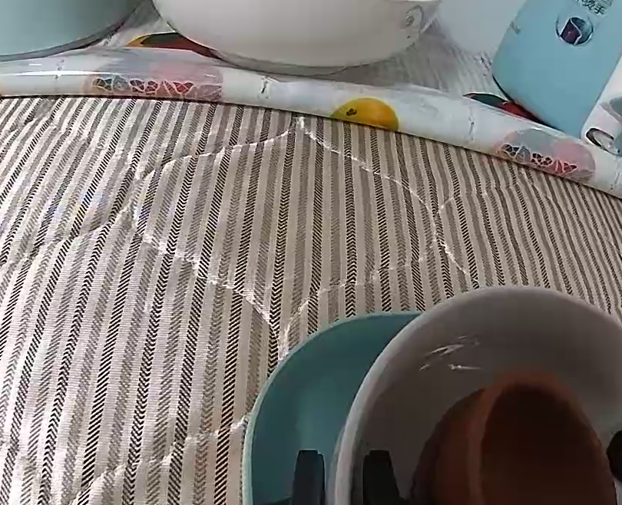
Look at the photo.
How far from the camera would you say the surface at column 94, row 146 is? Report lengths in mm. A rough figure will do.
231 millimetres or so.
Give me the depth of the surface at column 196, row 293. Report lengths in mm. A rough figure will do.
I'd say 187 millimetres.
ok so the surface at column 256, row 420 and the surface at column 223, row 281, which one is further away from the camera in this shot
That would be the surface at column 223, row 281.
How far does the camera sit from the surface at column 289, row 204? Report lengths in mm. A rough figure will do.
I'd say 226 millimetres.
